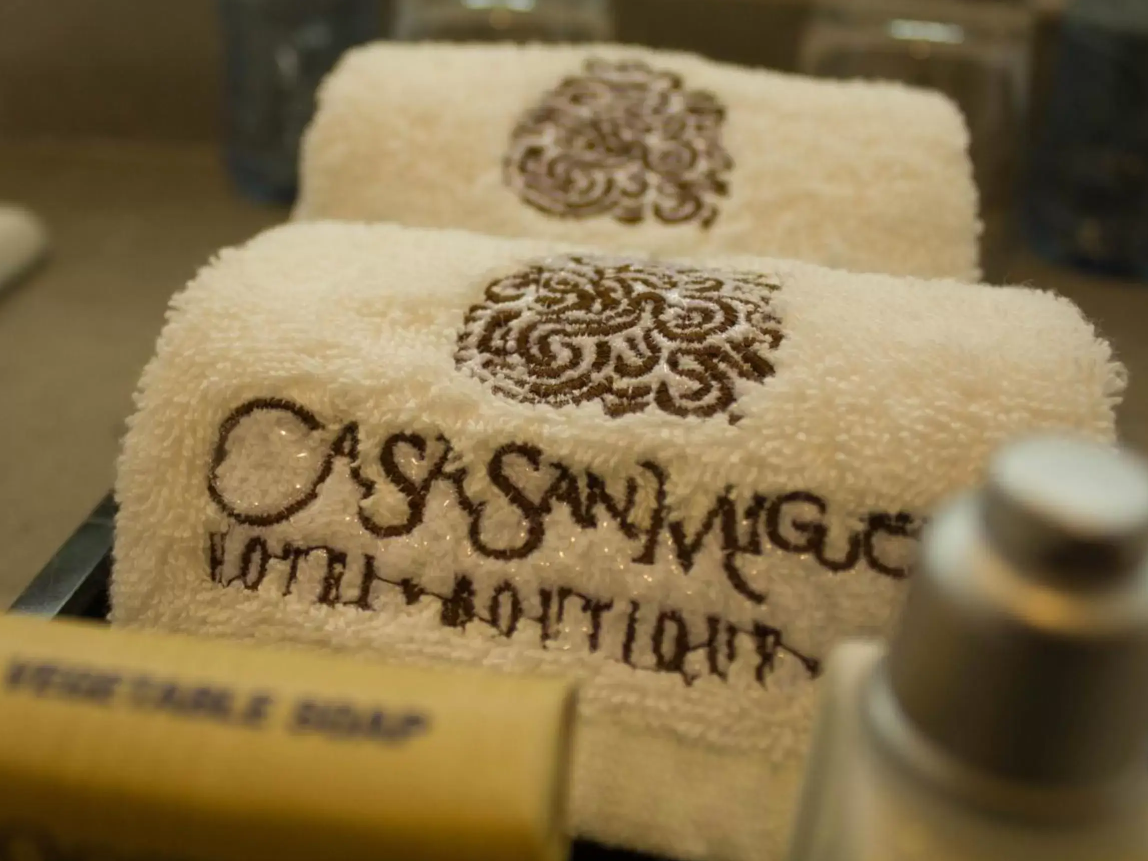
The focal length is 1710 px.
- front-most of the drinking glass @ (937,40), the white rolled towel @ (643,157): The white rolled towel
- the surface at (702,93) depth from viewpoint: 36.6 centimetres
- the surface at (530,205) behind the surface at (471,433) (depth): 7.3 centimetres
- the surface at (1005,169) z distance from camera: 49.7 centimetres
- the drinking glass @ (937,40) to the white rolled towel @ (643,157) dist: 17.1 centimetres
